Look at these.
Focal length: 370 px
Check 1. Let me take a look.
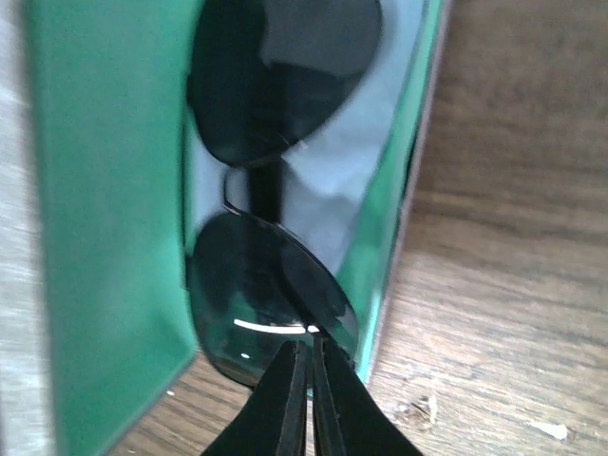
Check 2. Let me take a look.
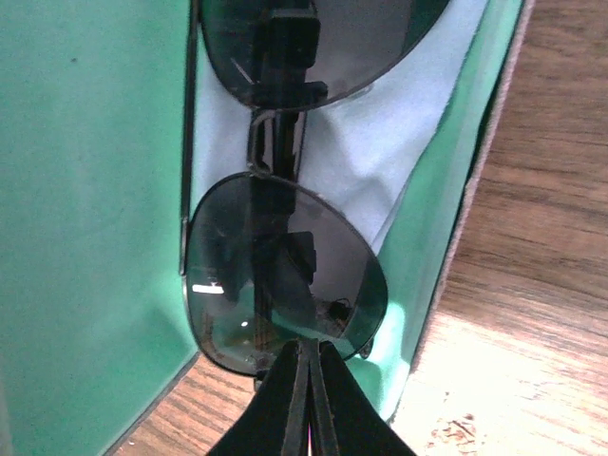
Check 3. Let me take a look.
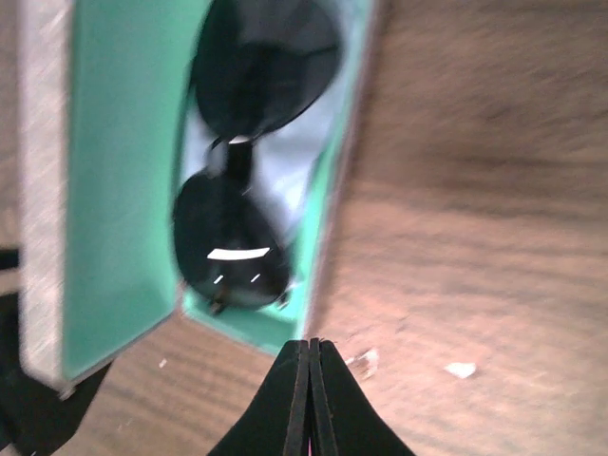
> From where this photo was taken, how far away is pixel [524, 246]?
Roughly 0.130m
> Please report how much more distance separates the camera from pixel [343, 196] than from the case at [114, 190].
Roughly 0.026m
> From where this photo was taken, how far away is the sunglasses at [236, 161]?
Roughly 0.157m
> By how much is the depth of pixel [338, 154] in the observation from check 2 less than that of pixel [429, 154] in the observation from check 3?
0.038m
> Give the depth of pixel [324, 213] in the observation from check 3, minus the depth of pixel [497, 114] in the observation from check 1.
0.054m
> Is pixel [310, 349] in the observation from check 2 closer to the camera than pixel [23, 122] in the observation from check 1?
No
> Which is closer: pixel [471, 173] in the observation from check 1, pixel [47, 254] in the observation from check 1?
Pixel [47, 254] in the observation from check 1
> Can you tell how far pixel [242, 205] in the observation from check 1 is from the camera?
Roughly 0.118m
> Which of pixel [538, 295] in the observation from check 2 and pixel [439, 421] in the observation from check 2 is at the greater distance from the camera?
Pixel [439, 421] in the observation from check 2
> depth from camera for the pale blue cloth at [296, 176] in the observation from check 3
Roughly 0.155m
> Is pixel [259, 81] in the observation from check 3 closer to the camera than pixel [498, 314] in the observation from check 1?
No
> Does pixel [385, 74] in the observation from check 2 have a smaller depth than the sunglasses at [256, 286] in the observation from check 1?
Yes
